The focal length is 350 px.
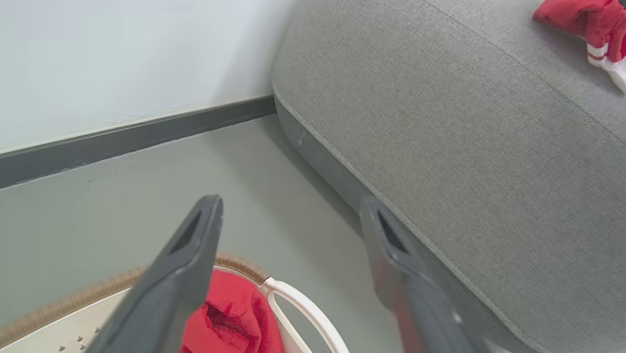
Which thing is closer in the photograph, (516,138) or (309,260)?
(516,138)

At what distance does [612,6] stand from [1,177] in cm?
64.6

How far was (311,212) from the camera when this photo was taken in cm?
55.2

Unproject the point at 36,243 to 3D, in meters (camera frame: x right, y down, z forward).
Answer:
(-0.306, 0.074, 0.354)

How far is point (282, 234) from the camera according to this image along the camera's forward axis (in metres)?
0.502

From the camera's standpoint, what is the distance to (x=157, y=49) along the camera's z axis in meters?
0.415

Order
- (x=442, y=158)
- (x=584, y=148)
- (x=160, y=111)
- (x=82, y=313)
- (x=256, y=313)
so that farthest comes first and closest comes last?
(x=160, y=111)
(x=442, y=158)
(x=584, y=148)
(x=256, y=313)
(x=82, y=313)

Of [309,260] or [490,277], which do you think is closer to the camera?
[490,277]

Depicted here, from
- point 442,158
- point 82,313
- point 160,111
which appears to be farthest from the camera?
point 160,111

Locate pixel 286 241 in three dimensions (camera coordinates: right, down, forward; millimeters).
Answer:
(-38, 94, 496)

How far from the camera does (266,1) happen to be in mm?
482

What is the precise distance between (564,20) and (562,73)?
56 mm

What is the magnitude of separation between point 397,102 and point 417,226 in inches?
6.10

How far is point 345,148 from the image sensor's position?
47.4 cm

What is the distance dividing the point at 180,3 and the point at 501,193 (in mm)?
411

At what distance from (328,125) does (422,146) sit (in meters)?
0.132

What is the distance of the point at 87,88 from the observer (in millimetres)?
383

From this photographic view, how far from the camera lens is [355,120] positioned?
1.484ft

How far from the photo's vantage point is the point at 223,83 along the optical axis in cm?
53.7

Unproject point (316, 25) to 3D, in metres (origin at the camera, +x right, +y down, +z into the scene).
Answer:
(0.005, -0.194, 0.456)

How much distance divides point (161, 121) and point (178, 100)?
0.039m

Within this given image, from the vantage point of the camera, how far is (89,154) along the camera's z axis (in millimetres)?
438
